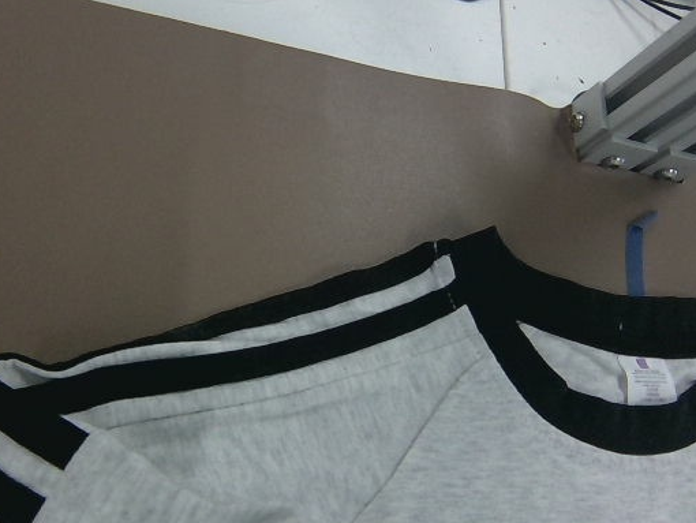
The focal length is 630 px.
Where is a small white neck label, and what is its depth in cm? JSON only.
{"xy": [650, 380], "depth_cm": 28.8}
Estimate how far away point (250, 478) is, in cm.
22.5
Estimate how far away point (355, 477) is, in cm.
23.7
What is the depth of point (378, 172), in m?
0.28
